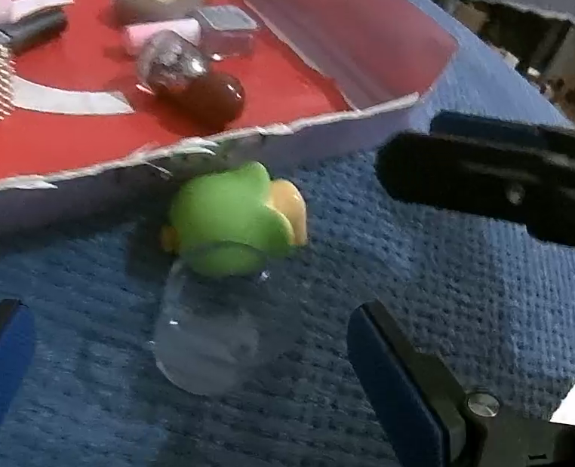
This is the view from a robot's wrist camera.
How far is the green toy at pixel (x=235, y=219) from me, looking through this camera? Reply in plain English. The green toy at pixel (x=235, y=219) sits about 0.15 m away.
Which is at less depth: the surface at (x=493, y=462) or the surface at (x=56, y=103)? Reply in plain English. It looks like the surface at (x=493, y=462) is nearer.
Which is the more faraway one, the surface at (x=484, y=99) or the surface at (x=246, y=260)? Reply in plain English. Farther: the surface at (x=484, y=99)
Where along the depth axis is the surface at (x=387, y=118), counting from the camera? Reply in plain English. Somewhere near 0.21 m.
Is the surface at (x=319, y=90) located more distant from the camera compared to the surface at (x=109, y=196)? (Y/N) Y
Please compute the straight-line distance between the surface at (x=387, y=118) and the green toy at pixel (x=235, y=219). Reply in plain English. They're about 0.11 m apart.
How far is the surface at (x=246, y=260) from the surface at (x=319, y=90)? Reply in plain English. It's about 0.14 m.
